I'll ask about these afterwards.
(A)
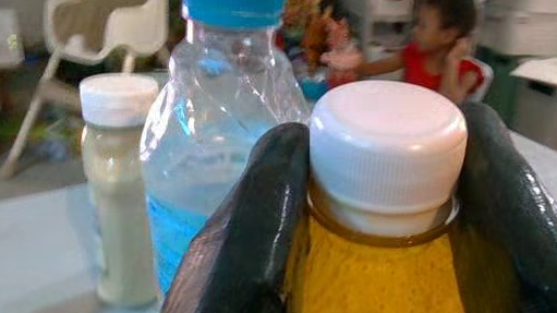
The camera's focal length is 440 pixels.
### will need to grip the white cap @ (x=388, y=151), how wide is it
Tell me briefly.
It's about 27 mm across.

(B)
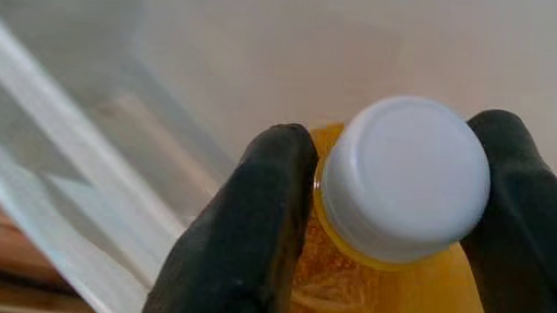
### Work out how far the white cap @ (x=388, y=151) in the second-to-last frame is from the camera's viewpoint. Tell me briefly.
Somewhere near 71 mm.

